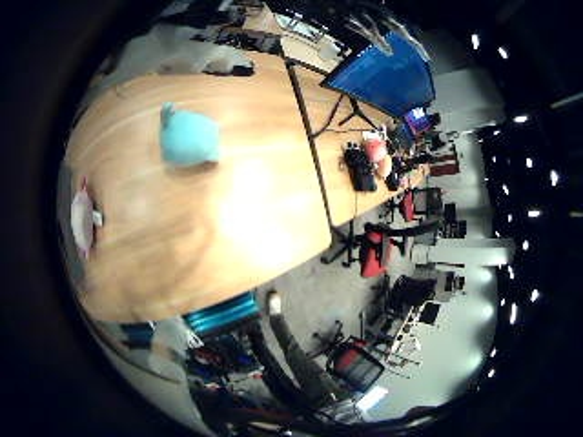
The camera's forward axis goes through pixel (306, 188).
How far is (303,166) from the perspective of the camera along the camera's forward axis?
39.3 centimetres

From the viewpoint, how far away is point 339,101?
1.951ft

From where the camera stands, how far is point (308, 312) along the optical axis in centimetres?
121.9

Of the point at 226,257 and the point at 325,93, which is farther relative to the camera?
the point at 325,93

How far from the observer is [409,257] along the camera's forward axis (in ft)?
10.039

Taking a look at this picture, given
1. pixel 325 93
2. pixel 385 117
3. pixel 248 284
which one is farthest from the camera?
pixel 385 117

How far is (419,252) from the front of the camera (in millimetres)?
2874

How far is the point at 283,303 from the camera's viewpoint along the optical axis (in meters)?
1.078

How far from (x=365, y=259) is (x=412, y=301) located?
1.669 m

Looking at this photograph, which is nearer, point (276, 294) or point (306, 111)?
point (306, 111)

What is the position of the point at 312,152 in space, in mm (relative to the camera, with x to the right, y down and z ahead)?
(29, -187, 508)

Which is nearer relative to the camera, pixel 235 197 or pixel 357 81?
pixel 235 197

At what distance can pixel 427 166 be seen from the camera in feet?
6.982

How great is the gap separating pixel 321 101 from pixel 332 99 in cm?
9.6

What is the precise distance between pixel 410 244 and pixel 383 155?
3865 millimetres

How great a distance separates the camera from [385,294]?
81.75 inches

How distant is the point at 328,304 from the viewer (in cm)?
137.4

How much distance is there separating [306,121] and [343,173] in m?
0.263

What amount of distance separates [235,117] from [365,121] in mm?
762

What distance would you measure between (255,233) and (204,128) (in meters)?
0.246

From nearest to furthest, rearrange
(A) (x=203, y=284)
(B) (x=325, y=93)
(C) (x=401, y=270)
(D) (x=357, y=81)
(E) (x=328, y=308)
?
(A) (x=203, y=284) → (D) (x=357, y=81) → (B) (x=325, y=93) → (E) (x=328, y=308) → (C) (x=401, y=270)

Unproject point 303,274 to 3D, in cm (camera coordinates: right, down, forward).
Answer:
(-1.6, 70.5, 122.1)

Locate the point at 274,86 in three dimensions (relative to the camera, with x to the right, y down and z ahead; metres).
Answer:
(-0.099, -0.367, 0.352)
